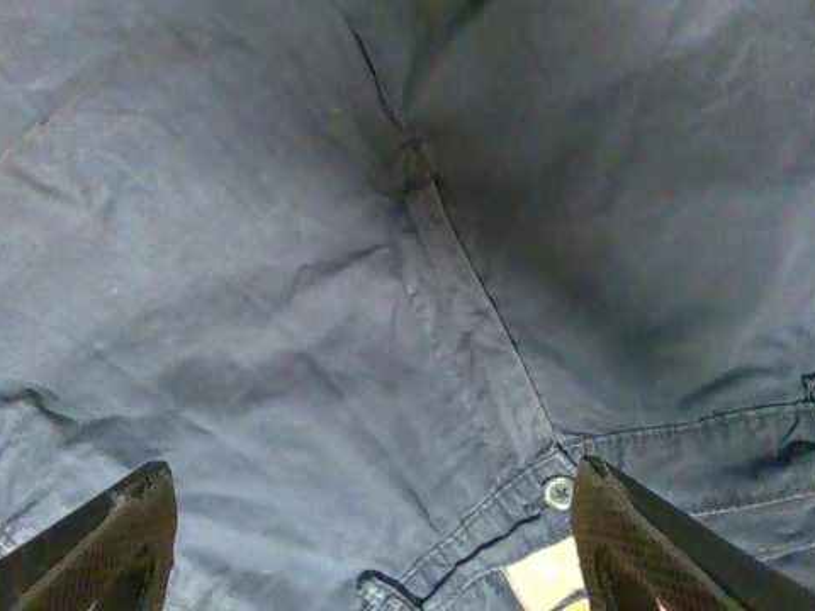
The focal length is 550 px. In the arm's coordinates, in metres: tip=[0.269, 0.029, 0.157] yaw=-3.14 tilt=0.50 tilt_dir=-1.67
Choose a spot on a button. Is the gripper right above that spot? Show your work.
Button: at (554, 482)
Where the gripper would land: (353, 401)
Gap right in the image ~ 0.098 m
Gap up in the image ~ -0.039 m
Image right, in the arm's axes = (cos(yaw), sin(yaw)) = (cos(-3.14), sin(-3.14)) = (-1.000, -0.002)
Image up, in the arm's axes = (-sin(yaw), cos(yaw)) = (0.002, -1.000)
Move = gap right * image right + gap up * image up = 0.098 * (-1.000, -0.002) + (-0.039) * (0.002, -1.000) = (-0.098, 0.039) m
Goal = tip + move = (0.269, 0.029) + (-0.098, 0.039) = (0.171, 0.068) m
Length of the move = sqrt((-0.098)**2 + 0.039**2) = 0.105 m
Lined up (within 0.02 m)? 0.105 >= 0.02, so no
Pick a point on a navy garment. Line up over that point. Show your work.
Navy garment: at (372, 253)
Where the gripper would land: (353, 401)
Gap right in the image ~ 0.009 m
Gap up in the image ~ 0.072 m
Image right, in the arm's axes = (cos(yaw), sin(yaw)) = (cos(-3.14), sin(-3.14)) = (-1.000, -0.002)
Image up, in the arm's axes = (-sin(yaw), cos(yaw)) = (0.002, -1.000)
Move = gap right * image right + gap up * image up = 0.009 * (-1.000, -0.002) + 0.072 * (0.002, -1.000) = (-0.009, -0.072) m
Goal = tip + move = (0.269, 0.029) + (-0.009, -0.072) = (0.260, -0.043) m
Length of the move = sqrt((-0.009)**2 + (-0.072)**2) = 0.073 m
Already lined up (within 0.02 m)? 0.073 >= 0.02, so no
